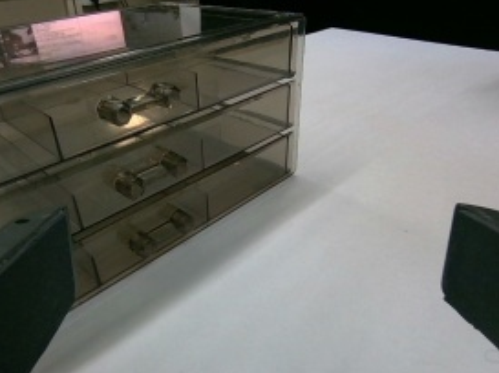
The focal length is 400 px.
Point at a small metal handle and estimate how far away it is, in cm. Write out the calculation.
Position in the image: (138, 101)
Endpoints: (100, 116), (177, 92)
Span in the image = √((177 − 100)² + (116 − 92)²) = 81 px
Physical span ≈ 3.4 cm
Distance from the camera = focal length × physical span / span in the image = 400 × 3.4 / 81 = 16.8 cm
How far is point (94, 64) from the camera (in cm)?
15.1
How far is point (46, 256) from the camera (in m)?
0.07
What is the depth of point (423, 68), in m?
0.50
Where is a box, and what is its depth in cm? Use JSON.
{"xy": [66, 143], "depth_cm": 15.3}
